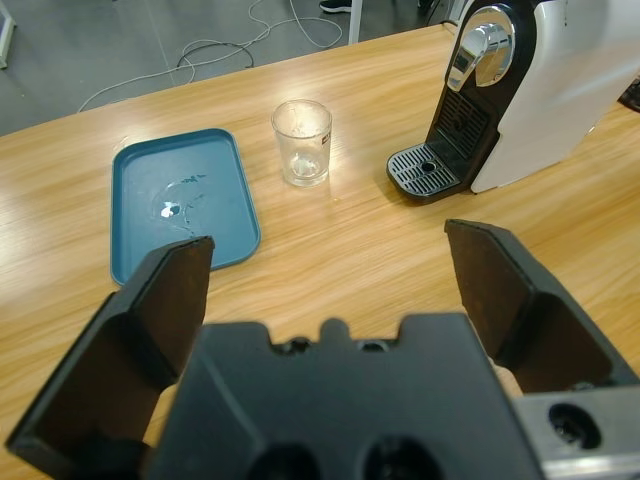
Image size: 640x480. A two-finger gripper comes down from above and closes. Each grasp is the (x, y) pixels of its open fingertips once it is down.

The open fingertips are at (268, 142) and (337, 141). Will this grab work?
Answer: Yes

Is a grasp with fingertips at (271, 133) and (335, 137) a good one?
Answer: Yes

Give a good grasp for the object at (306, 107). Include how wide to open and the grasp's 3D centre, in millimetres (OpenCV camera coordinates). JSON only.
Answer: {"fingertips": [[268, 146], [337, 142]], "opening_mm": 90, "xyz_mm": [-30, -150, 387]}

